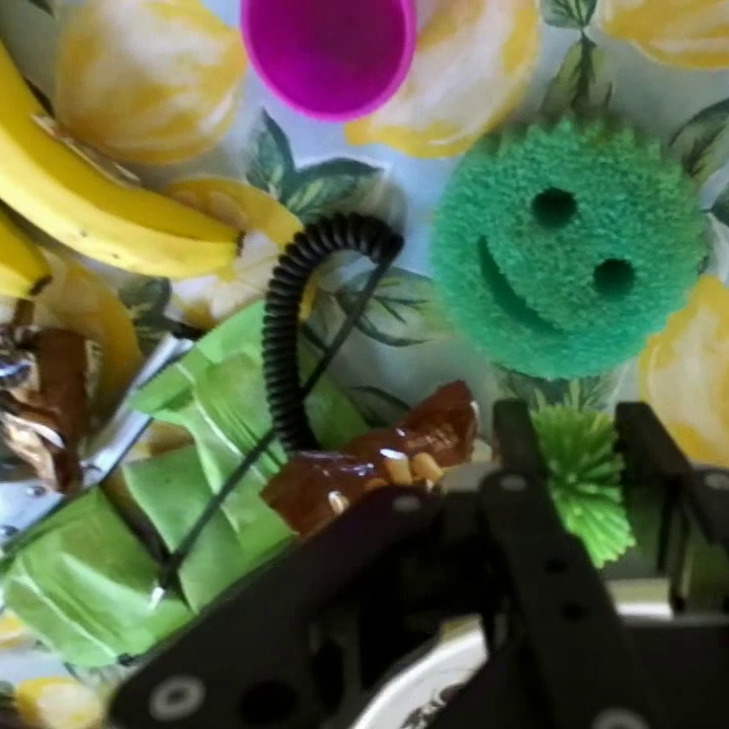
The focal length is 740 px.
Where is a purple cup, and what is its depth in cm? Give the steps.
Location: (329, 51)
Endpoints: (249, 61), (412, 61)
Size in pixels = 412 - 249 = 163 px
True size: about 5.7 cm
Distance = focal length * true size / size in pixels = 740 * 5.7 / 163 = 25.9 cm
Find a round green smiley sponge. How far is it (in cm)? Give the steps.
Location: (567, 254)
Endpoints: (467, 340), (659, 144)
Size in pixels = sqrt((659 - 467)^2 + (340 - 144)^2) = 274 px
True size: about 9.8 cm
Distance = focal length * true size / size in pixels = 740 * 9.8 / 274 = 26.5 cm
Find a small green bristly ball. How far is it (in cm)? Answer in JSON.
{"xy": [585, 480], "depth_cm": 16.2}
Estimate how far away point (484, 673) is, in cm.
8.9
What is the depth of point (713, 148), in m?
0.276
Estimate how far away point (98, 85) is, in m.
0.301
